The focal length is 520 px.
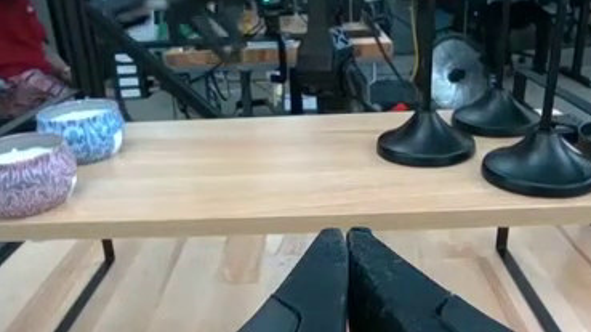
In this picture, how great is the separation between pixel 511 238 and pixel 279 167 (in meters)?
0.29

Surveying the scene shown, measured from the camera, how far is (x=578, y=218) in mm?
283

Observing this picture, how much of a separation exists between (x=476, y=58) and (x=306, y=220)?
347.5cm

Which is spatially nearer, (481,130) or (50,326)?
(481,130)

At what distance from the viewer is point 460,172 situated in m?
0.33

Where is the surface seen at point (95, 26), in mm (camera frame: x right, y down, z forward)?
(-277, -193, 732)

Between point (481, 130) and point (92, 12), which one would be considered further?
point (92, 12)

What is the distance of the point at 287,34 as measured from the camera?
5.706 feet

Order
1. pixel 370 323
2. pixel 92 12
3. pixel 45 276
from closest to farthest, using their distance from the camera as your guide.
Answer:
pixel 370 323 < pixel 45 276 < pixel 92 12

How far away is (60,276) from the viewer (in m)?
0.51

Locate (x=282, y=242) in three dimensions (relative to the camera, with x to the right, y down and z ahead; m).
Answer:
(-0.013, 0.080, 0.546)

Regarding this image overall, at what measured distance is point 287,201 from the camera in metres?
0.31

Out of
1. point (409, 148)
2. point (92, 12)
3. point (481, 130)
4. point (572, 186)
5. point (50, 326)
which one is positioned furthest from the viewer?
point (92, 12)

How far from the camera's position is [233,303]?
0.45 metres

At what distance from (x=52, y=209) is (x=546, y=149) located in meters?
0.30

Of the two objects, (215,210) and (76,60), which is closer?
(215,210)

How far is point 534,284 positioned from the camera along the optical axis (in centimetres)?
45.3

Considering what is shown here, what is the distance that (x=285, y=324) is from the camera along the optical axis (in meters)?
0.07

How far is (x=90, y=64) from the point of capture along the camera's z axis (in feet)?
2.45

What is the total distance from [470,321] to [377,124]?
37.2 centimetres

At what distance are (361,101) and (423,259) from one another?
319 millimetres

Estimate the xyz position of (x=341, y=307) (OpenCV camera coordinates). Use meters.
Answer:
(0.006, 0.019, 0.072)

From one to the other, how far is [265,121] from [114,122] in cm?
12.4
